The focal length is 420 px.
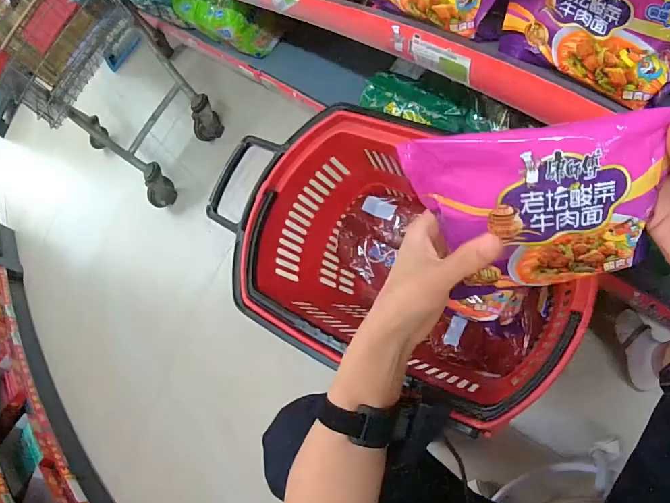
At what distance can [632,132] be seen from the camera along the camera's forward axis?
202mm

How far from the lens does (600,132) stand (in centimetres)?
20.6

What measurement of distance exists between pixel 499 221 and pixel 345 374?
0.164 m

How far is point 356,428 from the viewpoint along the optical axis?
30.9 cm

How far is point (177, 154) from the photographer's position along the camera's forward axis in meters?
1.231

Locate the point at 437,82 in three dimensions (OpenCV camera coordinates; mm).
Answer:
(143, -253, 571)

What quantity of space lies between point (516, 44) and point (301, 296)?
1.583 feet

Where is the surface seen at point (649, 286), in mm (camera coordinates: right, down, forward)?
(456, 62, 484)

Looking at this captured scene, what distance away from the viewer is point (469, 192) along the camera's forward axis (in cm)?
25.8

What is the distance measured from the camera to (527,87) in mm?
349

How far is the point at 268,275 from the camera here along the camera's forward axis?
0.619 metres

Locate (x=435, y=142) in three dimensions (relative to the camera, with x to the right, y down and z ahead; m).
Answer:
(0.060, -0.067, 0.245)

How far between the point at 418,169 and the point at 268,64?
81.6cm

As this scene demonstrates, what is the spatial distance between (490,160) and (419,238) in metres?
0.086

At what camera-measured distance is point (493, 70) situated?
1.208 ft

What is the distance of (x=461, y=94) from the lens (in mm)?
542

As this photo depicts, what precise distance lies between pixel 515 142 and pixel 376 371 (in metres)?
0.194
